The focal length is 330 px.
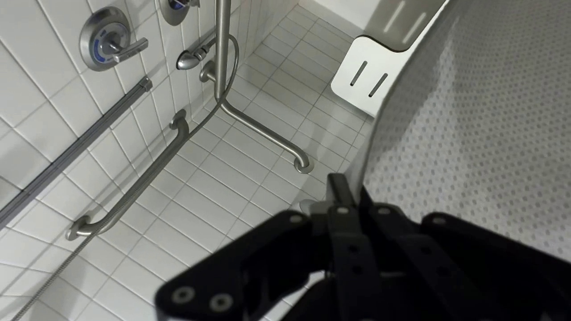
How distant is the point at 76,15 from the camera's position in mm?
530

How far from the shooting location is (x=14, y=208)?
652mm

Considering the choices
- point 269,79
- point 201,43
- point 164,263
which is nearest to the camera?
point 201,43

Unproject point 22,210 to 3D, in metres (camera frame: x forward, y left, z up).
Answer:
(0.690, 0.554, -0.106)

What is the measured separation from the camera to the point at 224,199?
1.20 meters

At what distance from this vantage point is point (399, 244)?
10.0cm

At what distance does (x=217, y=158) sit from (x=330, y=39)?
868 mm

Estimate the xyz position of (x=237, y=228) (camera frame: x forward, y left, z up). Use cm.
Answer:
(117.3, 17.5, -24.2)

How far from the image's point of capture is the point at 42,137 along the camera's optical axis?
615 mm

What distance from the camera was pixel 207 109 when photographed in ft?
4.17

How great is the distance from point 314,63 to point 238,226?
0.85 metres

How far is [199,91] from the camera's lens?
112.8 centimetres

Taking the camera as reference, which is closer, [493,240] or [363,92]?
[493,240]

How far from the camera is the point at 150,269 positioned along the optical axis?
106.5cm

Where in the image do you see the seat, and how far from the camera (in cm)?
(370, 77), 128.7 cm

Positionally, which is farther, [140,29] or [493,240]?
[140,29]

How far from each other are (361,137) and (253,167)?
505mm

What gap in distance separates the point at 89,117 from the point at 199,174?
54.3cm
